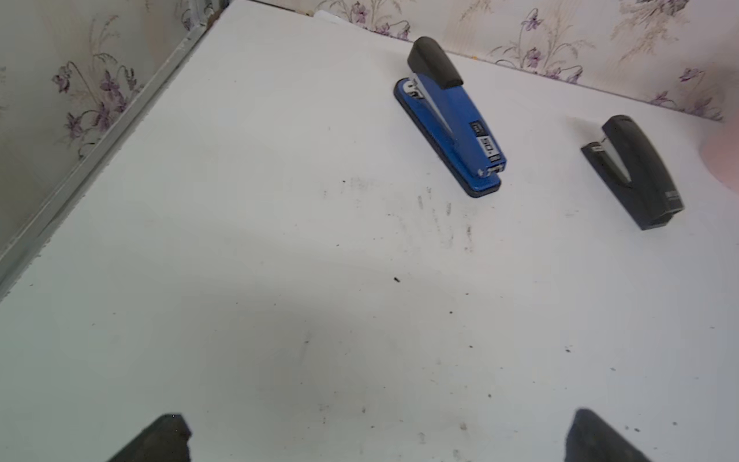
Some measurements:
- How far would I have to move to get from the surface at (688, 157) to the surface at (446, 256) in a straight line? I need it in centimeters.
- The estimated distance from the surface at (446, 256) to the surface at (688, 157) is 33.9 centimeters.
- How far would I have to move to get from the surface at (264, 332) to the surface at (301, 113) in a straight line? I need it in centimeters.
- The estimated distance from the surface at (301, 113) to the surface at (264, 332) is 20.6 centimeters.
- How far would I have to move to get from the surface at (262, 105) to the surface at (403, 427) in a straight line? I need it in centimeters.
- The estimated distance from the surface at (403, 427) to the surface at (262, 105) is 28.9 centimeters.
